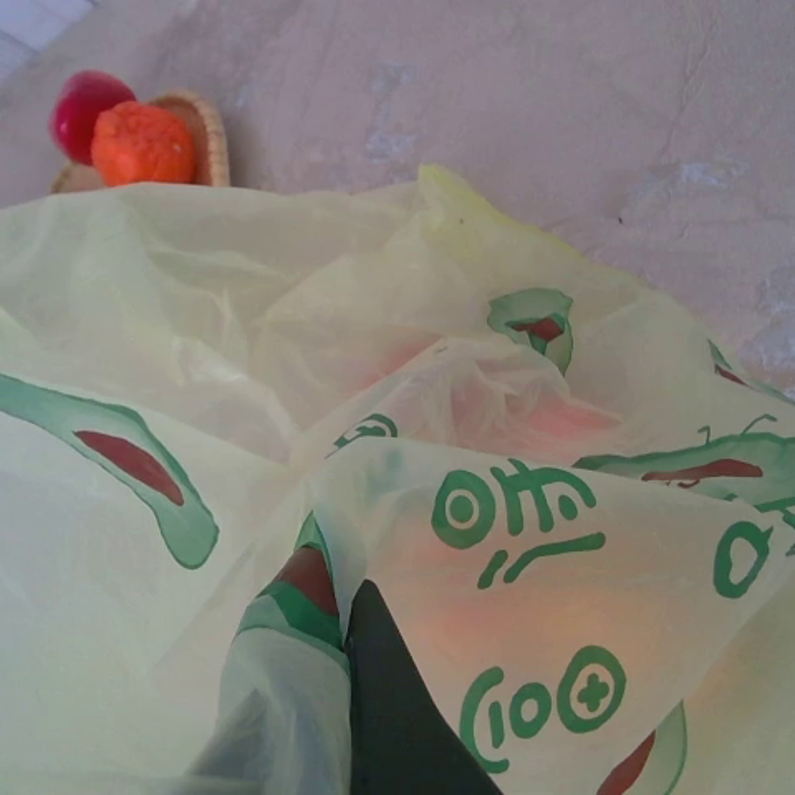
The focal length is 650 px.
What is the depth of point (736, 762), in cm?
14.9
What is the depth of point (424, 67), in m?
0.34
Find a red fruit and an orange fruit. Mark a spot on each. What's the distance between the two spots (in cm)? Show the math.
Red fruit: at (91, 91), depth: about 39.1 cm
Orange fruit: at (143, 144), depth: about 37.4 cm
Gap across the image: about 5.3 cm
Depth gap = 39.1 - 37.4 = 1.7 cm
Distance = sqrt(gap across the image^2 + depth gap^2) = sqrt(5.3^2 + 1.7^2) = 5.6 cm
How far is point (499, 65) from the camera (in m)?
0.32
